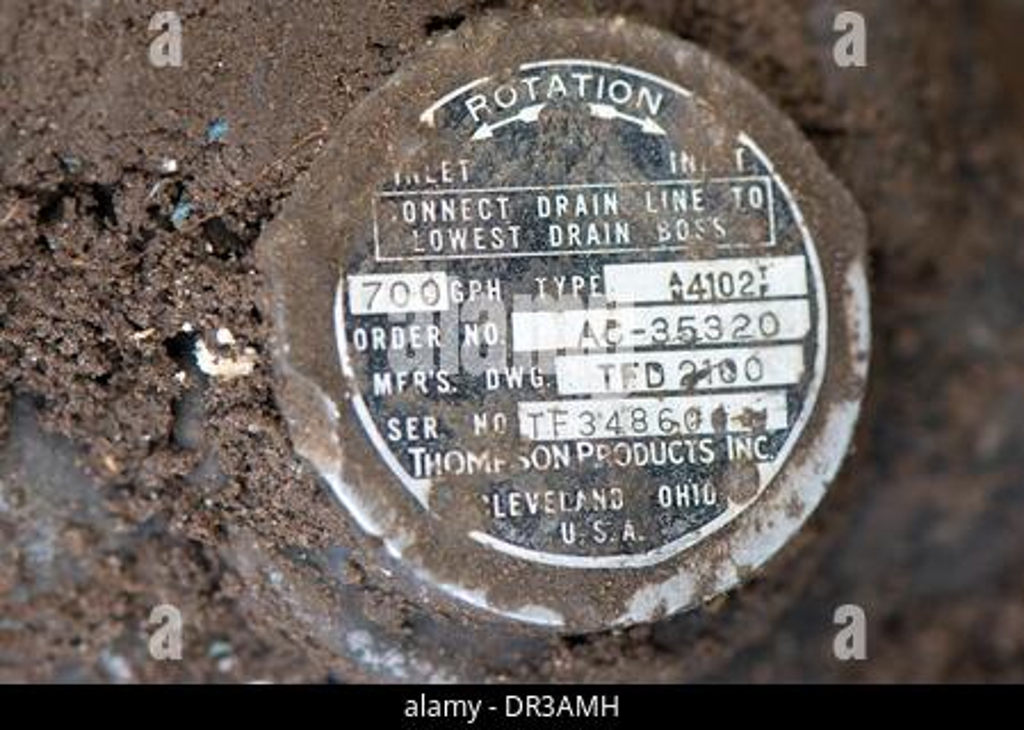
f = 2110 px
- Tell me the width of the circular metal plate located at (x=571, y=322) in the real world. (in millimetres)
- 59 mm
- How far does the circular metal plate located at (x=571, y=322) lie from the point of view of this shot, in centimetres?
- 20.3 cm
